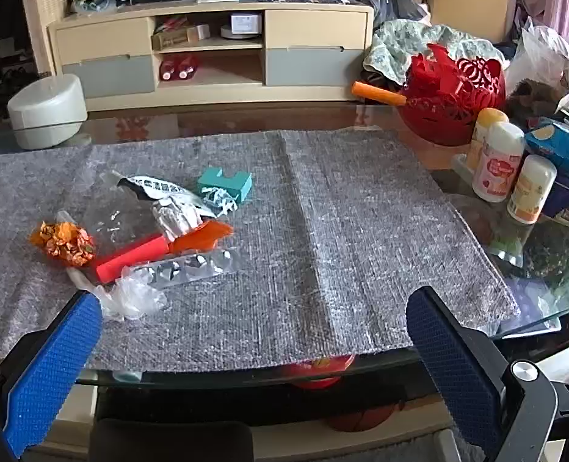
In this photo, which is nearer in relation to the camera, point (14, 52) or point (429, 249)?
point (429, 249)

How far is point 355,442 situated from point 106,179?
0.558m

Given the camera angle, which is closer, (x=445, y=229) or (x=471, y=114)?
(x=445, y=229)

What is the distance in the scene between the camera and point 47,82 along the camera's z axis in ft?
4.246

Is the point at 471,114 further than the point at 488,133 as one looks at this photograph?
Yes

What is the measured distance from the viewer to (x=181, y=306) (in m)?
0.335

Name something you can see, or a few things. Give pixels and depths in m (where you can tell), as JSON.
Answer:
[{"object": "red box", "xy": [130, 256], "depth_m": 0.351}, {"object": "clear blister pack", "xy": [192, 267]}, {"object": "crumpled orange wrapper", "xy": [65, 243], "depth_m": 0.327}, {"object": "teal box", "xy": [226, 183], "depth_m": 0.450}, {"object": "red basket", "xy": [451, 99], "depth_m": 0.510}, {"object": "crumpled clear bag", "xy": [134, 299]}]

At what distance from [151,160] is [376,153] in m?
0.340

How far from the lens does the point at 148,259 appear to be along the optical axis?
0.361m

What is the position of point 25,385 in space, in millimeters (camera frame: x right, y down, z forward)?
(-55, 36, 63)

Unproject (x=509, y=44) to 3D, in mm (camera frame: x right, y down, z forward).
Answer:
(1144, -874, 1449)

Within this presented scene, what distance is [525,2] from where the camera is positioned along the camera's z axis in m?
1.389

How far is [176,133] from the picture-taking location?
598mm

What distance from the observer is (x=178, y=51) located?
1.493 m

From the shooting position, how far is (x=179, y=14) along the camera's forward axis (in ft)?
4.779

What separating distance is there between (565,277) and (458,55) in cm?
143.2

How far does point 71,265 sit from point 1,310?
96mm

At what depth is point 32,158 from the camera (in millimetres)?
520
